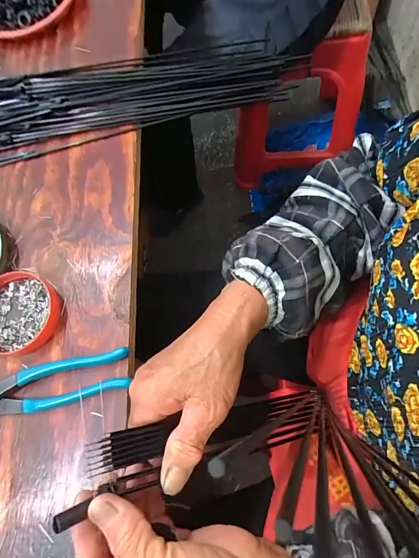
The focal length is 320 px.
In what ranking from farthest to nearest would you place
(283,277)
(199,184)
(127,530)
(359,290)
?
(199,184) > (359,290) > (283,277) > (127,530)

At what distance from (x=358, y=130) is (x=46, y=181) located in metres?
1.19

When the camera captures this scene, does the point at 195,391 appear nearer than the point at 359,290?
Yes

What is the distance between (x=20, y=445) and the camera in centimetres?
29.1

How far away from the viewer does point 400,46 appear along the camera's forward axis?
1347 millimetres

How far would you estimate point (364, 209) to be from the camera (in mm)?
264

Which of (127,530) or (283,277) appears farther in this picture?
(283,277)

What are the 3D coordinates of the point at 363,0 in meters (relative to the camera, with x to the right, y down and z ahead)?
(0.351, -0.625, 0.750)

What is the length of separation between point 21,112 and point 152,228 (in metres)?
0.75

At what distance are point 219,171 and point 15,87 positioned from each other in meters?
0.88

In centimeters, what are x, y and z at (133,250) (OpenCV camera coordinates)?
(-7.8, -2.8, 34.3)

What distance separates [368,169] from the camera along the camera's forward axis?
0.907 feet

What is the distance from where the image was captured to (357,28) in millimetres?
743

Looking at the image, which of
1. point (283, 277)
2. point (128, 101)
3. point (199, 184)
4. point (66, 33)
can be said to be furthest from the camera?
point (199, 184)

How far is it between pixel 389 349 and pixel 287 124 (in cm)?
120.8

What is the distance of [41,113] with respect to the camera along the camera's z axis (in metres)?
0.40

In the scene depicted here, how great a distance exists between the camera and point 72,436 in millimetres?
288

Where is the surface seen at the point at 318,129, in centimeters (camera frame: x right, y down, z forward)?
(42.2, -56.8, 125.5)

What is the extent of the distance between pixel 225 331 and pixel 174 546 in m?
0.13

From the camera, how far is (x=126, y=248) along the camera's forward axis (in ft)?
1.12

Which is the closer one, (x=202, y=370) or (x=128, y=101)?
(x=202, y=370)

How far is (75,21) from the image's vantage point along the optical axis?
0.48m

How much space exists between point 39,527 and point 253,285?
267 millimetres
